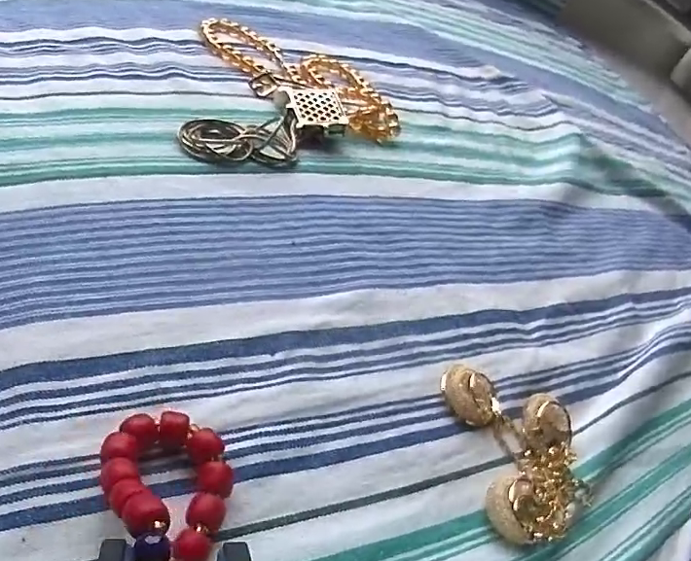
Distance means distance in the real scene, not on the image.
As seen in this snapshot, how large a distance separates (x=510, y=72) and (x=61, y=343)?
46.2 centimetres

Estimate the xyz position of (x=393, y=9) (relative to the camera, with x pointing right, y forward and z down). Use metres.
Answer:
(0.056, 0.494, -0.239)

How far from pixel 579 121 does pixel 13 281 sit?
479mm

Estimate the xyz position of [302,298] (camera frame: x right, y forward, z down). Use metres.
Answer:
(-0.015, 0.210, 0.007)

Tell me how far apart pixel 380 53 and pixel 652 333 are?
247 mm

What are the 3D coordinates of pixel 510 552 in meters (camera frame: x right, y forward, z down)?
(0.058, 0.175, 0.083)

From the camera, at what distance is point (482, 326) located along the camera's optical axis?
24.1cm

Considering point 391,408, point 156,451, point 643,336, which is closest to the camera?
point 156,451

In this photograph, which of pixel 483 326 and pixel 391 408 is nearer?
pixel 391 408

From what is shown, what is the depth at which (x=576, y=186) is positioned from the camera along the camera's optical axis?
0.382 metres

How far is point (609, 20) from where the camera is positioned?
0.918m

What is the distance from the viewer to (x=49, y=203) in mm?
196

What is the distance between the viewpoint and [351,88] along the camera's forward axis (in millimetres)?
335

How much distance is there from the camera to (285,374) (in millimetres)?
185

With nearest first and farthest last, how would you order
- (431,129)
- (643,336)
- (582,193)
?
(643,336)
(431,129)
(582,193)

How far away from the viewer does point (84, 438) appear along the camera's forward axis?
0.471 ft

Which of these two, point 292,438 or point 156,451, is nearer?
point 156,451

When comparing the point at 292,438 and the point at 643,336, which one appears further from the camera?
the point at 643,336

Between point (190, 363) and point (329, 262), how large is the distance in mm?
75

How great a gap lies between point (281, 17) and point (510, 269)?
0.766ft

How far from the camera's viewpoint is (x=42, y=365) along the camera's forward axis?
0.500 feet

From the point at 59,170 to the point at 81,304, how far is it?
6.9 cm

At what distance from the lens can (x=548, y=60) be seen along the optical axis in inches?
23.60
